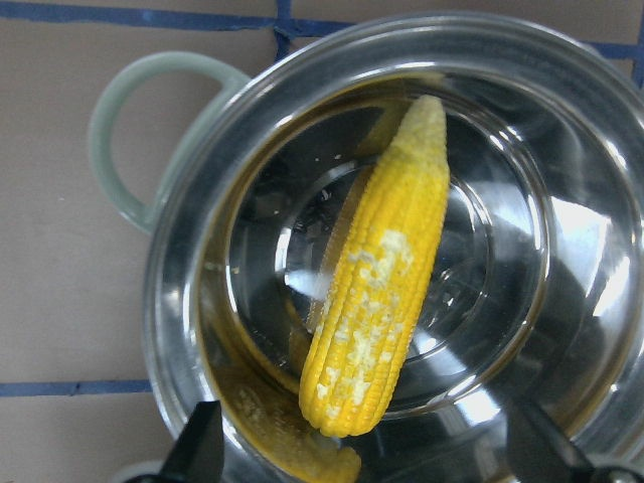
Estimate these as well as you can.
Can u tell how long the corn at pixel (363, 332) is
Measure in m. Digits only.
0.178
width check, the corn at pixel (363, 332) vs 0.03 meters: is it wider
Yes
